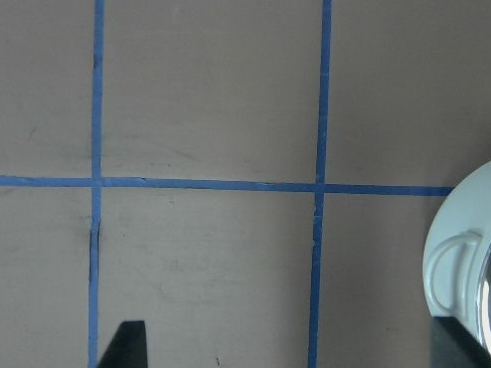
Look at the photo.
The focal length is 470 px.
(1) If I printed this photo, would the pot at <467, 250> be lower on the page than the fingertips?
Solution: No.
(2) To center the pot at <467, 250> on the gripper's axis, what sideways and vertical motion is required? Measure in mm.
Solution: 171mm to the right / 40mm down.
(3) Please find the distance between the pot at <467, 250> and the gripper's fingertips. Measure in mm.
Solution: About 285mm.
